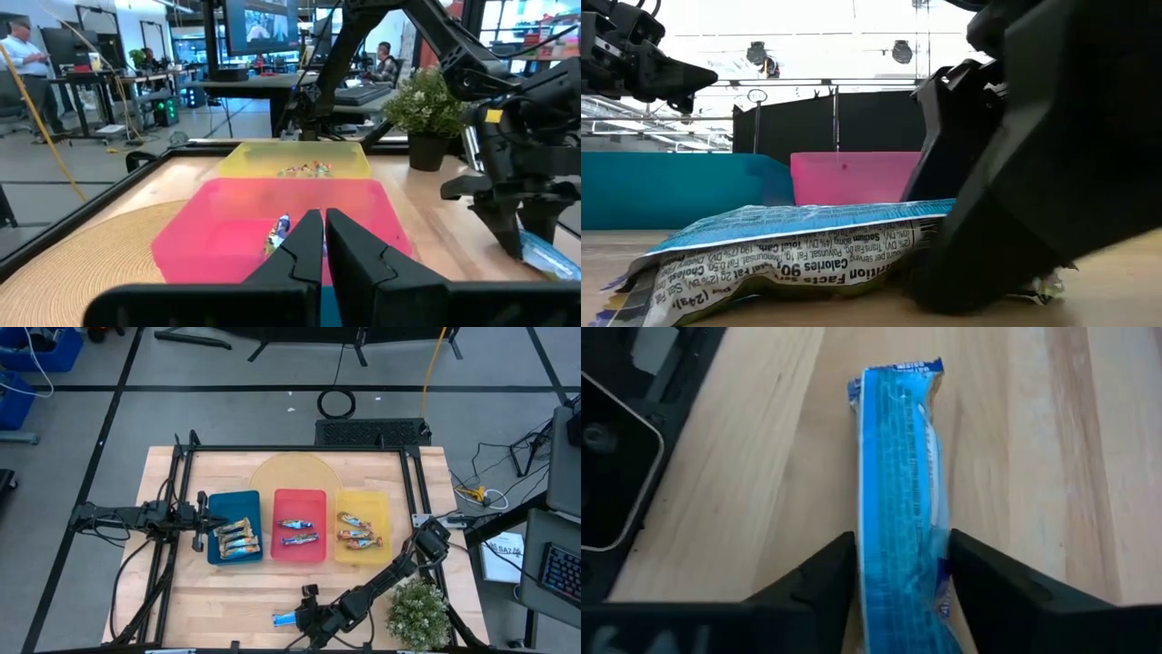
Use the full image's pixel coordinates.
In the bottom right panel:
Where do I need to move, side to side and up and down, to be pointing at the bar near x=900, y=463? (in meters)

left by 0.002 m / up by 0.033 m

